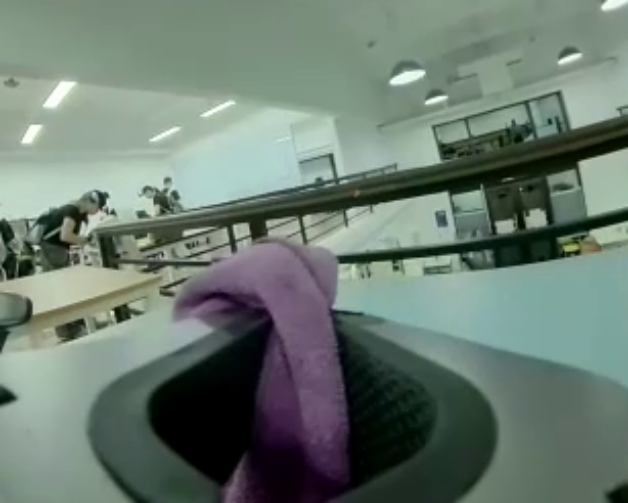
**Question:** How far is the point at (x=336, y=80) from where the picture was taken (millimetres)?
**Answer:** The depth is 4155 millimetres.

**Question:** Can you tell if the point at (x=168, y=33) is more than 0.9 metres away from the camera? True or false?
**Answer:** true

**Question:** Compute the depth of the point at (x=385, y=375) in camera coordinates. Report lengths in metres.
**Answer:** 0.09 metres.

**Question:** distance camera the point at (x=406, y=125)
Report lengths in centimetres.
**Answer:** Somewhere near 616 centimetres.

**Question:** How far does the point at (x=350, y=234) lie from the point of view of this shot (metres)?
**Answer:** Its depth is about 4.66 metres.

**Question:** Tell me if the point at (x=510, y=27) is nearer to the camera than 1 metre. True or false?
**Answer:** false

